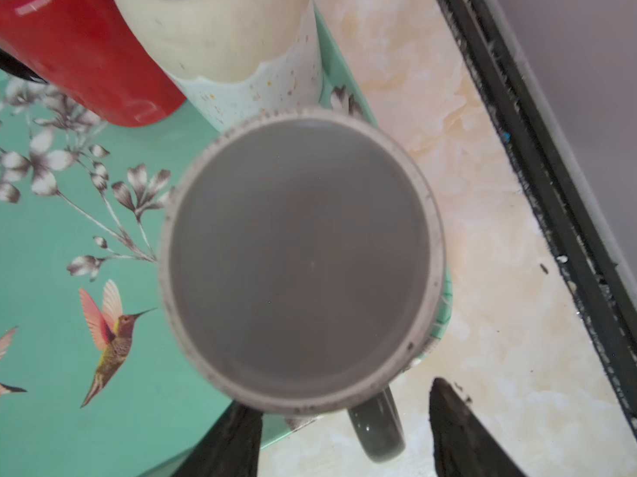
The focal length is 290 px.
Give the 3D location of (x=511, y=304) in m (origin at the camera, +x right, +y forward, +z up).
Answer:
(0.122, 0.175, -0.039)

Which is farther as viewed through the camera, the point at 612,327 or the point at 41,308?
the point at 41,308

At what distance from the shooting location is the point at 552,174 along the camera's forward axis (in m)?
0.219

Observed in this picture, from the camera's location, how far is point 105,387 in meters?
0.198

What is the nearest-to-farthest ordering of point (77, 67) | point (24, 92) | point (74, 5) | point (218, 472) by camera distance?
point (218, 472)
point (74, 5)
point (77, 67)
point (24, 92)

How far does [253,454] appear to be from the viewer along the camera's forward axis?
8.9 centimetres

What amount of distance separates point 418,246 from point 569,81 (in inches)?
9.05

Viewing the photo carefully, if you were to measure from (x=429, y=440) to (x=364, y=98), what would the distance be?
0.204 m

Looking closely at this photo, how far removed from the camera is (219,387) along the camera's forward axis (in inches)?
2.96

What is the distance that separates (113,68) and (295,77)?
0.103 meters

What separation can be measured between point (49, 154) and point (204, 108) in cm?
13.7

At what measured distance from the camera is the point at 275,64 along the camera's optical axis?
0.462 feet

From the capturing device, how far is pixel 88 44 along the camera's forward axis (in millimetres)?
156

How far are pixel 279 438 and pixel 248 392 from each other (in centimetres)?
13.3

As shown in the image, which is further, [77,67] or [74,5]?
[77,67]

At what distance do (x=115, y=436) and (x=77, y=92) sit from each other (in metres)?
0.198

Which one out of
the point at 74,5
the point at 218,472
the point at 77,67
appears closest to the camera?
the point at 218,472

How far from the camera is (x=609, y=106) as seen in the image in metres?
0.176

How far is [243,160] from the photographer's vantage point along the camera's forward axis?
0.278ft

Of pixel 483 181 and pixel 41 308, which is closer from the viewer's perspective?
pixel 483 181

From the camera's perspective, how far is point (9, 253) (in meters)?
0.217

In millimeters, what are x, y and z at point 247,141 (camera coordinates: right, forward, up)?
(-19, 83, 26)

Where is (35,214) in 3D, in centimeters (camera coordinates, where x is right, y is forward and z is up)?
(-19.4, 21.8, 1.6)
